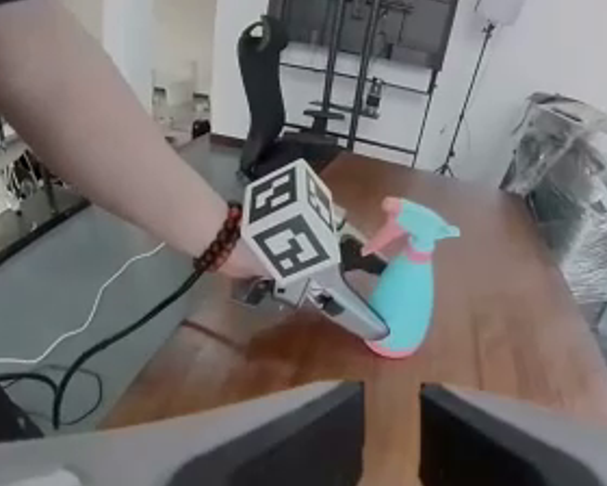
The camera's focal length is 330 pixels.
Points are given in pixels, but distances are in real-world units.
distance from pixel column 410, row 426 to pixel column 220, row 181? Answer: 7.5 ft
i need the depth for pixel column 445, row 165 Answer: 7.0 ft
Looking at this photo, what's the depth of pixel column 285, row 35? Answer: 4.8 ft
